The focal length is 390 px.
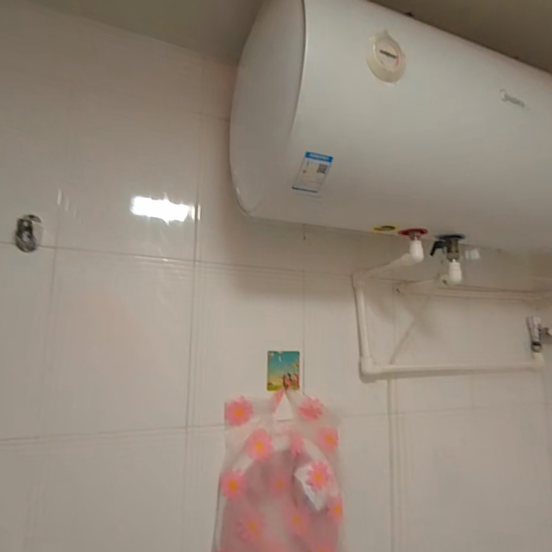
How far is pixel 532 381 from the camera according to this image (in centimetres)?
112.4

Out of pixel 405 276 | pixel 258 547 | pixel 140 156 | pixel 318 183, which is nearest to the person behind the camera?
pixel 318 183

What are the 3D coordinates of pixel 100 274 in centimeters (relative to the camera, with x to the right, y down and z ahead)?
(-33.8, -0.2, 76.0)

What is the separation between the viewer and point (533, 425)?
3.675 ft

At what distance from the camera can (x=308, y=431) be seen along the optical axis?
0.81 metres

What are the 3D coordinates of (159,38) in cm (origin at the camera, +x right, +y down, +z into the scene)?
(-29.4, -60.1, 101.6)

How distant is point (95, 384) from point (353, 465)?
0.57 m

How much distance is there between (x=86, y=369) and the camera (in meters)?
0.75

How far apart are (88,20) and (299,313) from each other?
810 mm

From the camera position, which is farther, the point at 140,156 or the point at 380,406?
the point at 140,156

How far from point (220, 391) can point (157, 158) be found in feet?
2.14

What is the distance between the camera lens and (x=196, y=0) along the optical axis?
103.5 cm

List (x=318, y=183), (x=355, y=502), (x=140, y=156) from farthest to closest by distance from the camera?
(x=140, y=156)
(x=355, y=502)
(x=318, y=183)

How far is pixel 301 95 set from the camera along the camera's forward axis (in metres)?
0.52

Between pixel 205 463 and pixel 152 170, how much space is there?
762mm

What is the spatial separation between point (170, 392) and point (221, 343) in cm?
13.9

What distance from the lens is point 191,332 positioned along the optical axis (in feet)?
2.58

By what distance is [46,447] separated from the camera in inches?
27.41

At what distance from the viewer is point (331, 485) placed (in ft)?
2.59

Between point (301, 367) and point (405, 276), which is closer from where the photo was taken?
point (301, 367)

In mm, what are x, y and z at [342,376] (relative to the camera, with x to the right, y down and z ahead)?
(153, 232, 882)

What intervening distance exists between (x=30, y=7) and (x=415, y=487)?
4.533 feet

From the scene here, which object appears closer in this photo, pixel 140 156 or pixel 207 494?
pixel 207 494
